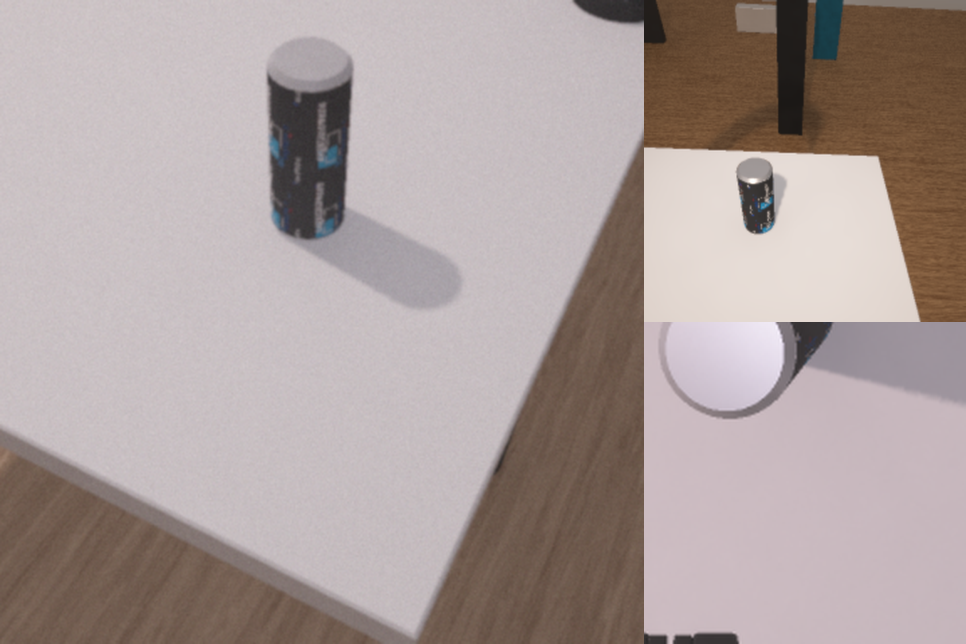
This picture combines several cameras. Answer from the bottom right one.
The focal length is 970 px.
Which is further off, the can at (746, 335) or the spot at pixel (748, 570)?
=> The spot at pixel (748, 570).
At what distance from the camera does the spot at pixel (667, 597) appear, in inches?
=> Roughly 21.2 inches.
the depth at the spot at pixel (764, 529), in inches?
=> Roughly 20.4 inches.
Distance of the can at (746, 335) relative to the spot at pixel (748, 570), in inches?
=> Roughly 8.0 inches.
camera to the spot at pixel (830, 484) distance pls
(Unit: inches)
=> Roughly 19.9 inches.
